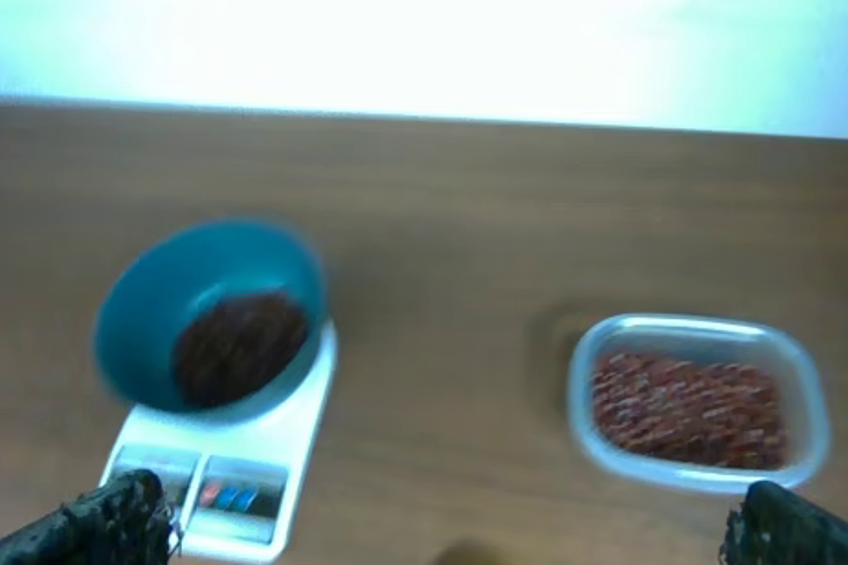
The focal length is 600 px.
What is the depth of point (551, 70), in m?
0.62
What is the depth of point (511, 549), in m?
0.43
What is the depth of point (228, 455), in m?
0.46
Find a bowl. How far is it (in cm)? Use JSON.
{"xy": [705, 342], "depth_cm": 44.0}
